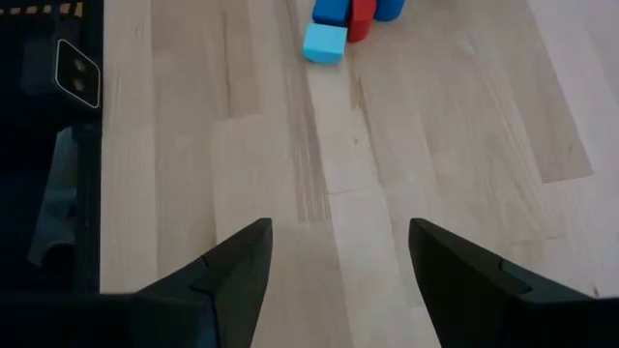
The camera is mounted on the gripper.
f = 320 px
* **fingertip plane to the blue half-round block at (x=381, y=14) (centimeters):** 22.8
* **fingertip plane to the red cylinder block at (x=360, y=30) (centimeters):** 21.7
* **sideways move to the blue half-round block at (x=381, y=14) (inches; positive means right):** +2.2
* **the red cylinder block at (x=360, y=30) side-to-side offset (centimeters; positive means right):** +3.5
